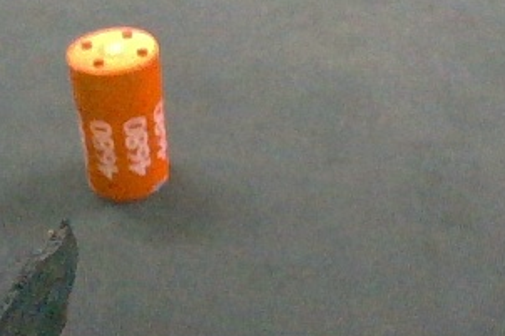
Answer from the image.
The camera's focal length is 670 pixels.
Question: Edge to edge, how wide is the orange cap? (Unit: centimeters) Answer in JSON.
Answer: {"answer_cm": 4.2}

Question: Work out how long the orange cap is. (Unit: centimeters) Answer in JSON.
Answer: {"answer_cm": 9.3}

